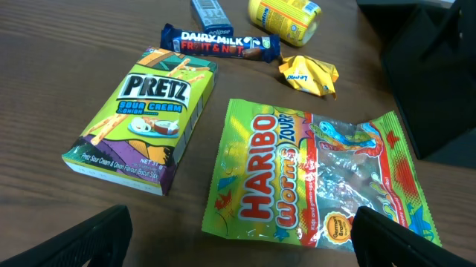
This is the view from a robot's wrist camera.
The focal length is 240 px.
Question: The Glico pretzel-stick box at (126, 151) would end up on which side, right or left, if the picture were turned through 180°?
Answer: right

Question: Would cropping away the left half of this picture keep the part of the Glico pretzel-stick box at (126, 151) in view?
Answer: no

